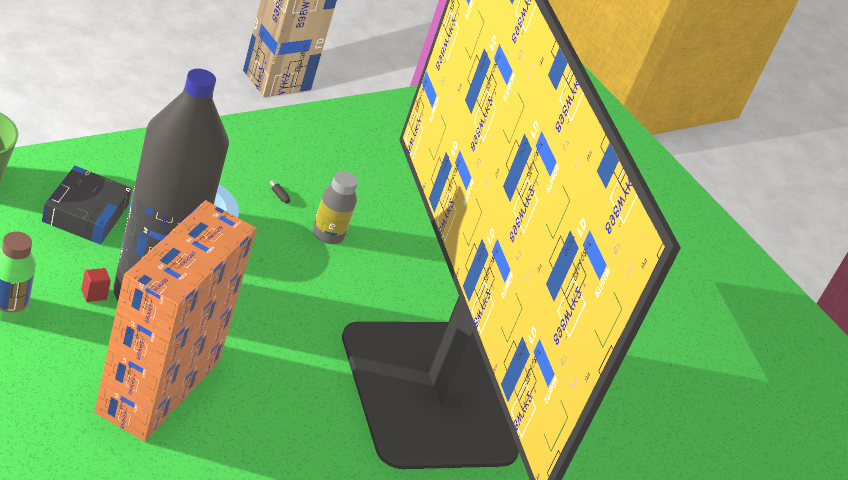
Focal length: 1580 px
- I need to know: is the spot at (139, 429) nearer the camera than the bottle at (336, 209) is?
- yes
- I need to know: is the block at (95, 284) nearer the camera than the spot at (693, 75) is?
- yes
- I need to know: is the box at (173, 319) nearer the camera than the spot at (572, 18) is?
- yes
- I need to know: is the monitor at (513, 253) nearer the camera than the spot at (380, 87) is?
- yes
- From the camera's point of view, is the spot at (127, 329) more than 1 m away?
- yes
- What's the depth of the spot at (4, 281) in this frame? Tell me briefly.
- 1.69 m or so.
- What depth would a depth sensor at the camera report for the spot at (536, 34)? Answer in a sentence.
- Its depth is about 1.57 m.
